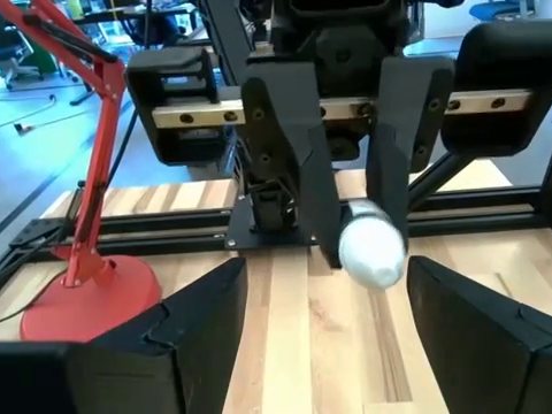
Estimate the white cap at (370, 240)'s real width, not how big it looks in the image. 1.8 centimeters
